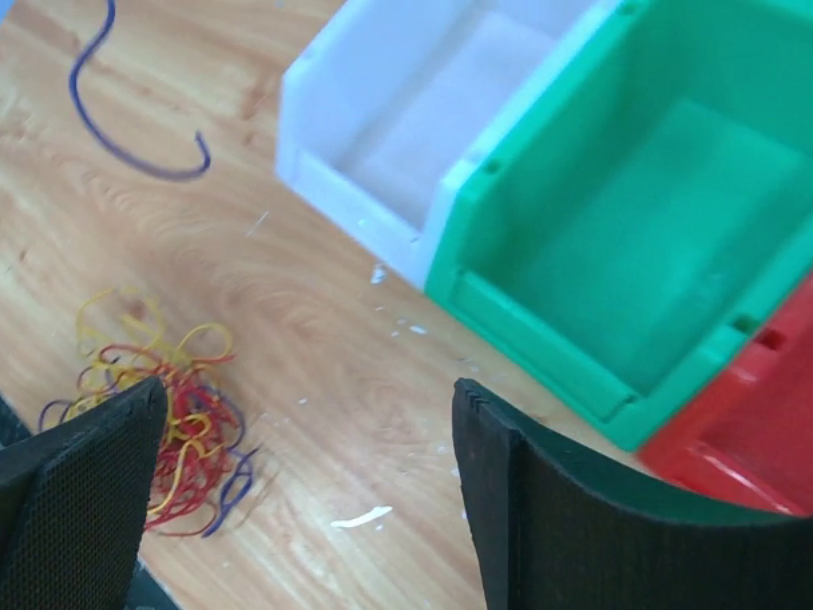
What's the straight-line gap from fingertip to the green plastic bin at x=702, y=153? Tell me briefly.
Something like 26.2 cm.
Looking at the fingertips, which is closer: the red plastic bin at x=781, y=442 or the white bin at x=419, y=76? Tell me briefly.
Nearer: the red plastic bin
